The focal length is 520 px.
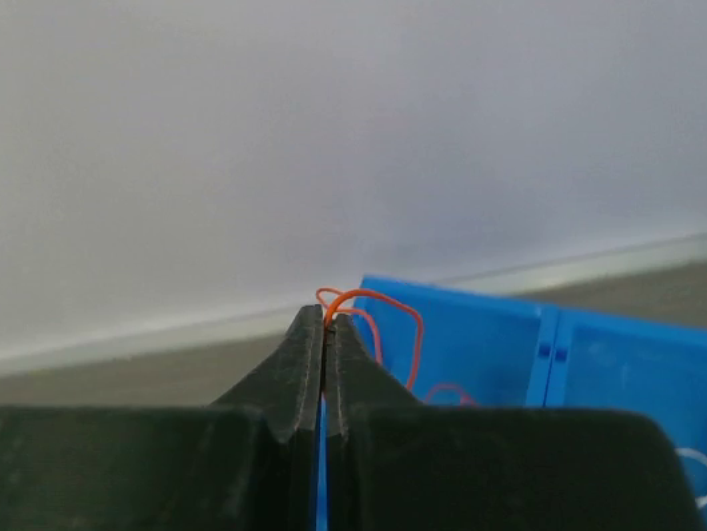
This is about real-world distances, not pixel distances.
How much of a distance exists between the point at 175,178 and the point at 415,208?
0.678ft

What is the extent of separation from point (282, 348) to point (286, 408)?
3.2 centimetres

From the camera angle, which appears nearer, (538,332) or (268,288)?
(538,332)

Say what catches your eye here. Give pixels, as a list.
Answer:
- single red-orange cable [419,331]

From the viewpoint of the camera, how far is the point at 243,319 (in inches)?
22.78

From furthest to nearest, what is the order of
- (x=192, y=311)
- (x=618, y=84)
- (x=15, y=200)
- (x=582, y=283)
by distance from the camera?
(x=192, y=311) → (x=582, y=283) → (x=15, y=200) → (x=618, y=84)

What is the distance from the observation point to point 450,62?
13.90 inches

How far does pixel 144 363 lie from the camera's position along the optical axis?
1.882ft

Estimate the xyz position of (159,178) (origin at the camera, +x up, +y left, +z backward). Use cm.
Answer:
(7.1, 15.8, -41.9)

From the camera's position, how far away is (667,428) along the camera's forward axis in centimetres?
41.0

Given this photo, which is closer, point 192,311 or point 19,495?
point 19,495

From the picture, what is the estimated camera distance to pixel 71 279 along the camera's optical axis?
1.702 ft

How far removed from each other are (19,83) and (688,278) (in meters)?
0.578

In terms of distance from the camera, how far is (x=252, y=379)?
0.094m

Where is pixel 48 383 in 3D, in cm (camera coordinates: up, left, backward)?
(-13.7, 35.5, -59.2)

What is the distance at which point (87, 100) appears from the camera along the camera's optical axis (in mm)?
358

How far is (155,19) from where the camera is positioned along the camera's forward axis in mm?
316

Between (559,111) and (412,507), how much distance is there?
1.347 feet
